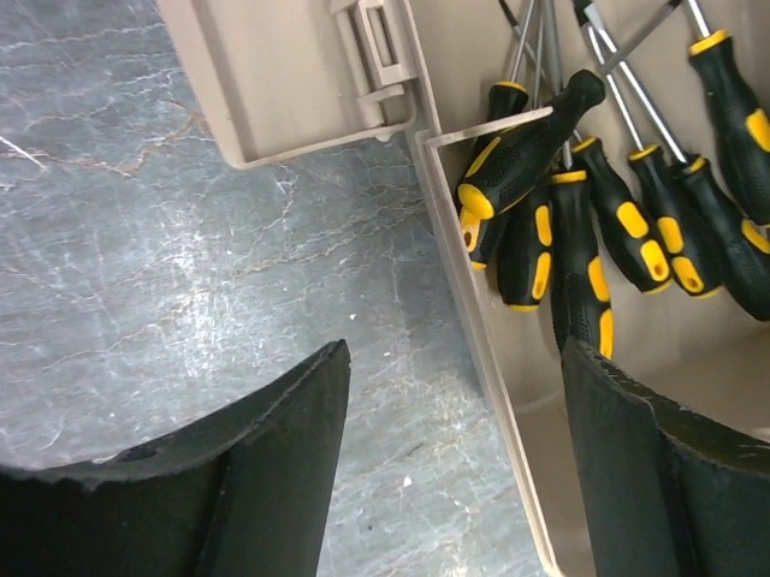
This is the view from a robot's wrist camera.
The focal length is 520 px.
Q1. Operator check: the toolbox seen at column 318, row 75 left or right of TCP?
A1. Left, as far as I can tell.

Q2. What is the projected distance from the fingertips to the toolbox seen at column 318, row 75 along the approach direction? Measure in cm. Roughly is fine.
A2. Roughly 6 cm ahead of the tips.

